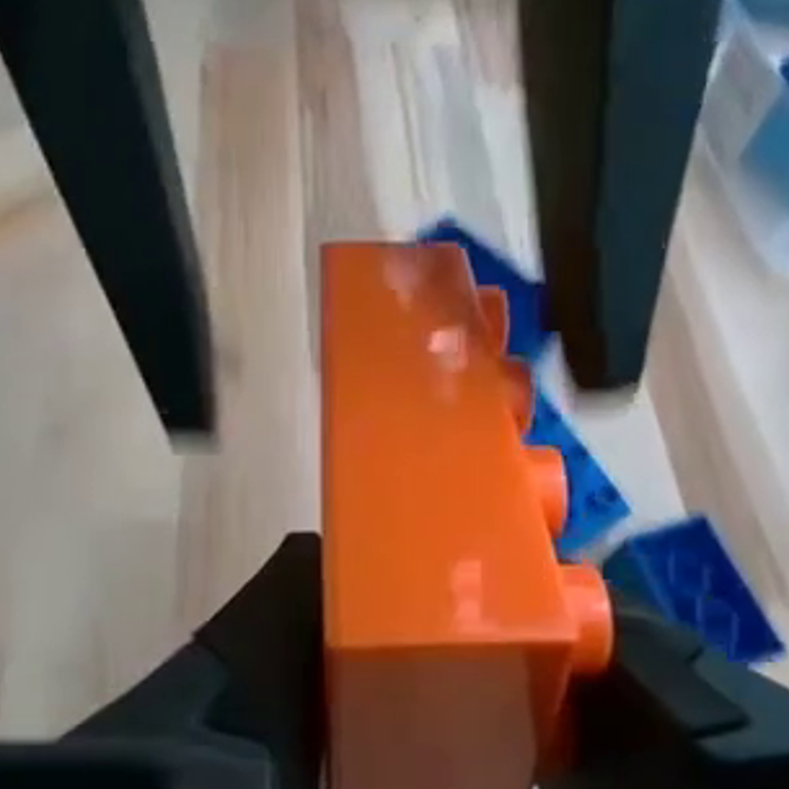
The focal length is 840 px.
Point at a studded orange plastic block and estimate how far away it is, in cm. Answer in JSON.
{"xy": [464, 622], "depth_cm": 6.7}
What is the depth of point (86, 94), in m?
0.076
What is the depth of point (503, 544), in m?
0.074
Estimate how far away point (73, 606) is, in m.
0.236
